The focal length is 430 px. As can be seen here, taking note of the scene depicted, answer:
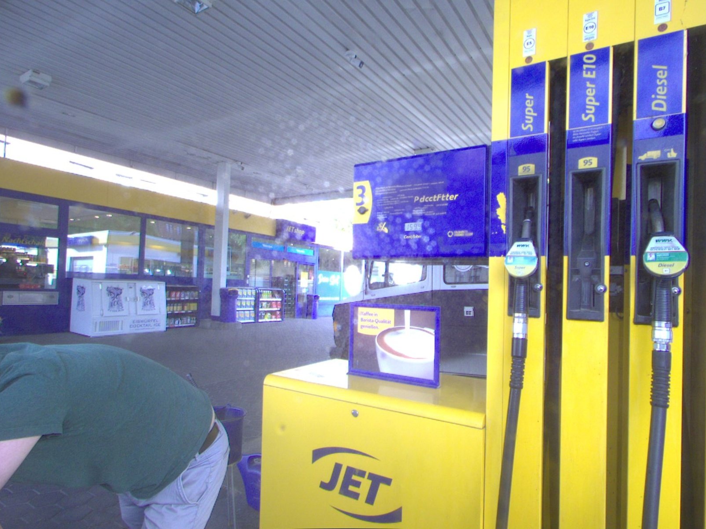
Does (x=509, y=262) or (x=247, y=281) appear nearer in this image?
(x=509, y=262)

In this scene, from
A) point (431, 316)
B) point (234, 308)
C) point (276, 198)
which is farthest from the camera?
point (276, 198)

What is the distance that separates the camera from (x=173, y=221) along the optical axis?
12.0m

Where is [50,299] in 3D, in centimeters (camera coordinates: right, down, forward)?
(-666, 73, 939)

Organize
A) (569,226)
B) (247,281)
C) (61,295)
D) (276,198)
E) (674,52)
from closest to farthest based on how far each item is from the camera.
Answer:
(674,52)
(569,226)
(61,295)
(247,281)
(276,198)

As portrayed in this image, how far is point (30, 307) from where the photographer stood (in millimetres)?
9066

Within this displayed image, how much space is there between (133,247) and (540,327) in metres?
14.9

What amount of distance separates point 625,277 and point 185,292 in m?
11.9

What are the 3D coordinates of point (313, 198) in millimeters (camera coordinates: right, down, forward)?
(-1508, -2423, 16666)

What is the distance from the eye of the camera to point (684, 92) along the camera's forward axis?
3.82 feet

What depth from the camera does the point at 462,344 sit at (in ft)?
17.7

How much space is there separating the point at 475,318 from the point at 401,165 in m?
4.22

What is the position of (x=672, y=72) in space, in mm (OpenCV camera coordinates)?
(744, -429, 1031)

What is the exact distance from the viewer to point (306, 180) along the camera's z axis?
14260 millimetres

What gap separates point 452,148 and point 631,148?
1.52ft

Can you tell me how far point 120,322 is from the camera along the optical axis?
974cm

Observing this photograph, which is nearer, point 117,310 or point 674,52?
point 674,52

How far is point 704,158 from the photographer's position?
1.17 meters

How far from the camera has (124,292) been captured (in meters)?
9.85

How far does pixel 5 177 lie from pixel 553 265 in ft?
35.2

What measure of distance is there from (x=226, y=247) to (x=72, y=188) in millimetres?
4003

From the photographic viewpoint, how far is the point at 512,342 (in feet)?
16.5
